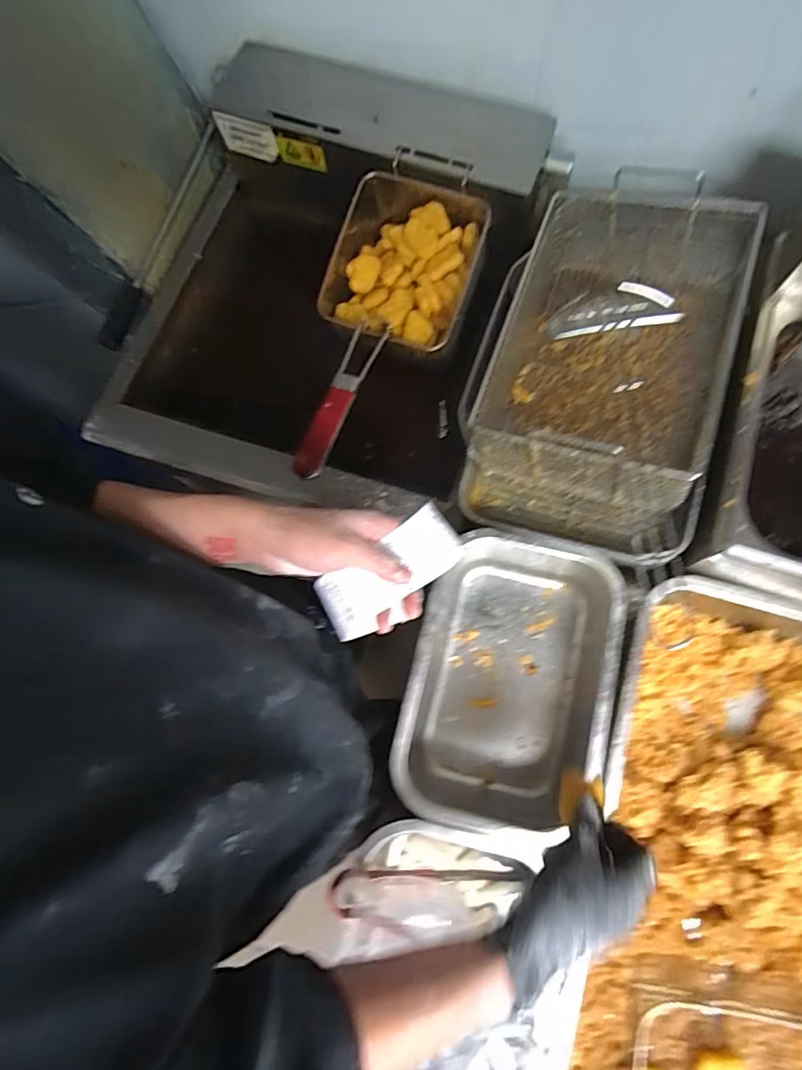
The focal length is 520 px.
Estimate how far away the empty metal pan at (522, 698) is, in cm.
61.3
